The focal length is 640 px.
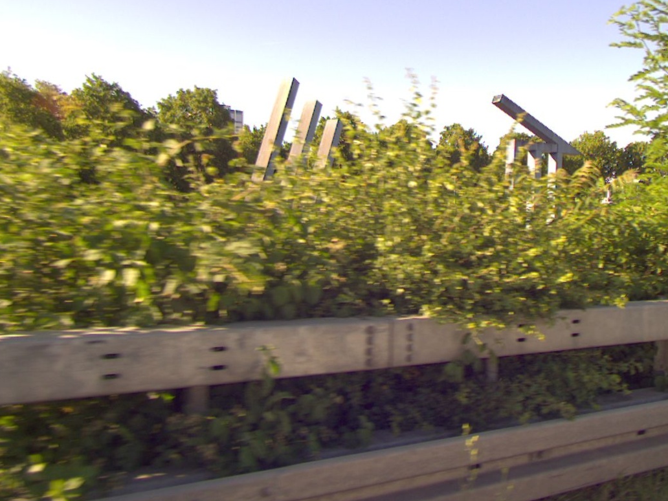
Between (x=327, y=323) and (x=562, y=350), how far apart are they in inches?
53.0

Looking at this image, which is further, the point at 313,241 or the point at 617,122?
the point at 617,122

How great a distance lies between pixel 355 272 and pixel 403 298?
33 cm

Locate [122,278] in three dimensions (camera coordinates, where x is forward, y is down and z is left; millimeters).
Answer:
(2454, 98, 784)

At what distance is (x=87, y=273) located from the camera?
2.39 meters

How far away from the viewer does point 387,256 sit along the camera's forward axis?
2.52 m

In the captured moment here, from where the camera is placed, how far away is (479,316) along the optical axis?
262cm

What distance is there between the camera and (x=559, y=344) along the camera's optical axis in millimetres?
2854

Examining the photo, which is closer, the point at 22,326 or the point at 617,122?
the point at 22,326

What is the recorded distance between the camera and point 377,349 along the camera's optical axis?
7.95 feet

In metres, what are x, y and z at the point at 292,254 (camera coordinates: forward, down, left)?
(2.90, 0.02, 0.18)

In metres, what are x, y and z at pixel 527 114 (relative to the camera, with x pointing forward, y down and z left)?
(62.29, -13.09, -19.39)

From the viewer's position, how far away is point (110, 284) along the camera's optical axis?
7.83 feet

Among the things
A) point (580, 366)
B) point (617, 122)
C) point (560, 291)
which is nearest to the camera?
point (560, 291)

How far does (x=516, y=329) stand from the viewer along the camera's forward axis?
8.33ft

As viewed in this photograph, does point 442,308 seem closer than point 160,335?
No

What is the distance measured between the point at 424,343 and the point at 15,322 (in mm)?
1421

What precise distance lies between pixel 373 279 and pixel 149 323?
98cm

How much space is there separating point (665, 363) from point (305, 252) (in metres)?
2.13

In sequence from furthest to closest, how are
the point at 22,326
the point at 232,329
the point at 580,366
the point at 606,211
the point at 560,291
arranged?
the point at 606,211, the point at 580,366, the point at 560,291, the point at 232,329, the point at 22,326

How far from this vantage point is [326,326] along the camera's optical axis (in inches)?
90.7

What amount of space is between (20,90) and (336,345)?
2754 inches

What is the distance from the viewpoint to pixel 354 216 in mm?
3011
